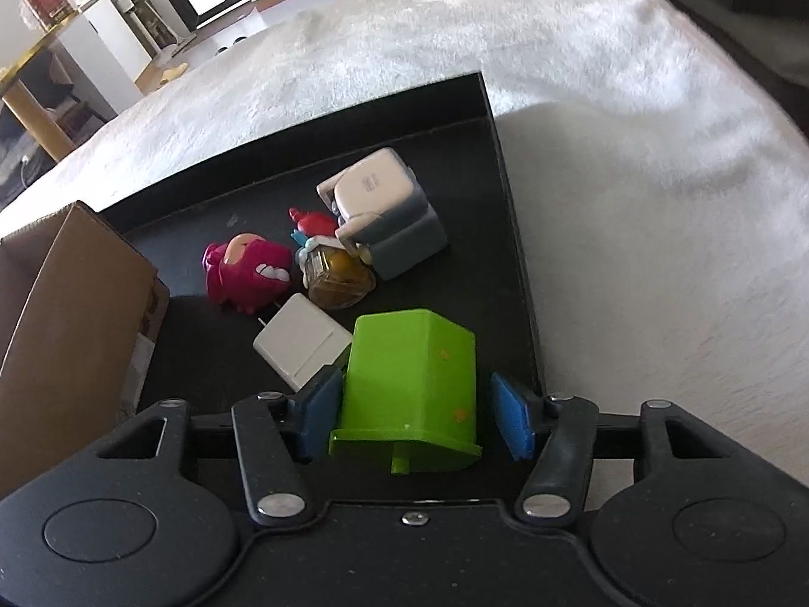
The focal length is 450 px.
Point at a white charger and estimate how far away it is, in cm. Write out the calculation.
Location: (304, 341)
Endpoints: (276, 372), (331, 317)
Size in pixels = sqrt((331 - 276)**2 + (372 - 317)**2) = 78 px
True size ~ 3.5 cm
Depth = focal length * true size / size in pixels = 450 * 3.5 / 78 = 20.2 cm
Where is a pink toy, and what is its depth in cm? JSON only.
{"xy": [249, 271], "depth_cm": 21.3}
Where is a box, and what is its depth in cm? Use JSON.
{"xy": [59, 317], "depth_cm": 18.0}
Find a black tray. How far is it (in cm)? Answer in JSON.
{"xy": [478, 216], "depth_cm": 22.1}
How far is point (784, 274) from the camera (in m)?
0.14
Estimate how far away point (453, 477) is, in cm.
15.5
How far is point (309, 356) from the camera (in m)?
0.19
